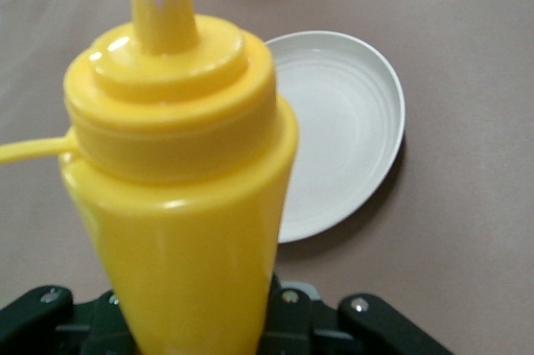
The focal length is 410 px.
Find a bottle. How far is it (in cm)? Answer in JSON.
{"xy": [176, 172], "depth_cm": 6.3}
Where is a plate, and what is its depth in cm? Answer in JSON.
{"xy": [341, 87], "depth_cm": 35.3}
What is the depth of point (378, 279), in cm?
26.6
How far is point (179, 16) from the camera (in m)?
0.064
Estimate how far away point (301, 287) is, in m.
0.125
